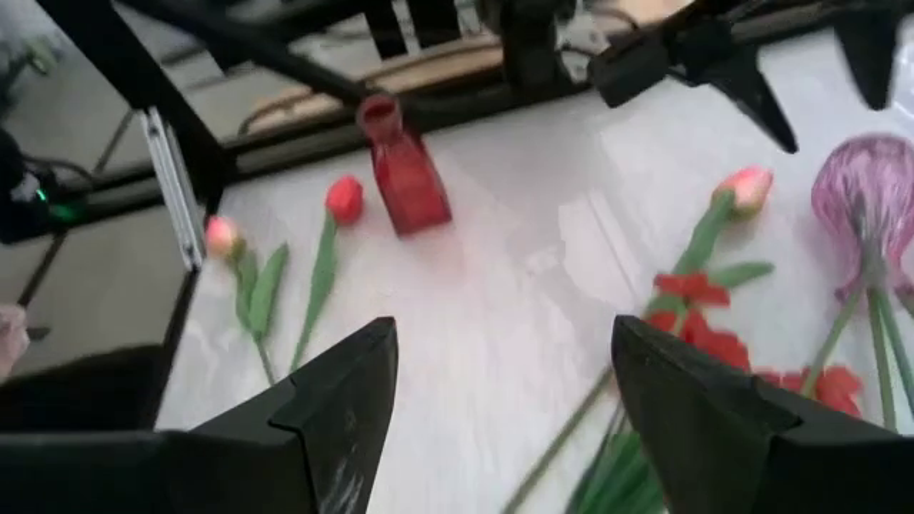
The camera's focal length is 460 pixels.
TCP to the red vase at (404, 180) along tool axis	278 mm
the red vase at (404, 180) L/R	left
